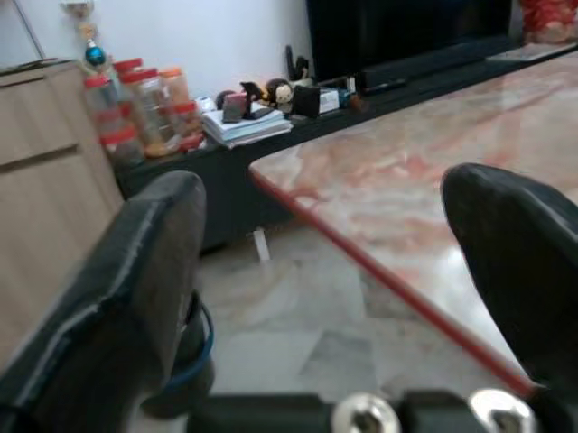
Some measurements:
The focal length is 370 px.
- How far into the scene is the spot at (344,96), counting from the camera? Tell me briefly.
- 1.19 m from the camera.
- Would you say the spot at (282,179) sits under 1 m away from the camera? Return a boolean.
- true
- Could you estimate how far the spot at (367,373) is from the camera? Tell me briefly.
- It's roughly 0.94 m from the lens.
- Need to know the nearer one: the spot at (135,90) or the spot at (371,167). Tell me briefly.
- The spot at (371,167) is closer.
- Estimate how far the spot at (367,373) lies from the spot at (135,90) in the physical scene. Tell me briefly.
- About 0.99 m apart.
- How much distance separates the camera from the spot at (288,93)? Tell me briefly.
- The spot at (288,93) sits about 1.36 m away.
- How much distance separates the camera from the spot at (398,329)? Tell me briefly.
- 1.04 m or so.
